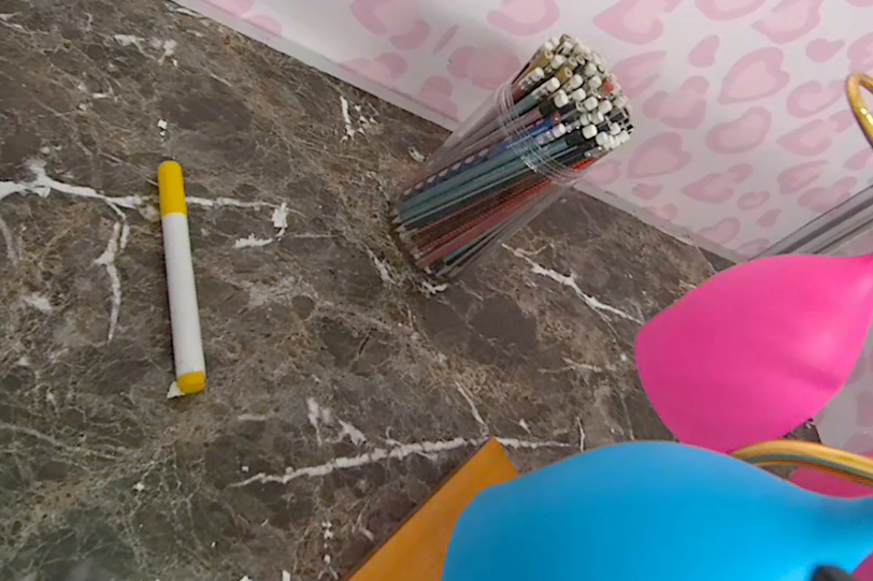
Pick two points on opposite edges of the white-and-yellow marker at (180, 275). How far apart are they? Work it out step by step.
Actual span ≈ 13.8 cm
Edges: (172, 161), (190, 393)
Apparent span = √((190 - 172)² + (393 - 161)²) = 233 px
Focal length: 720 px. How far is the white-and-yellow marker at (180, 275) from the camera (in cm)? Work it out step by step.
Distance = focal length × actual span / apparent span = 720 × 13.8 / 233 = 42.6 cm
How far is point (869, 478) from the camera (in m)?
0.257
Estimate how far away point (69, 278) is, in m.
0.394
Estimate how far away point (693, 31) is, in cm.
68.7
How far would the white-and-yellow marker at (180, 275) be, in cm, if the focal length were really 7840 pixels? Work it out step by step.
Distance = focal length × actual span / apparent span = 7840 × 13.8 / 233 = 464.3 cm
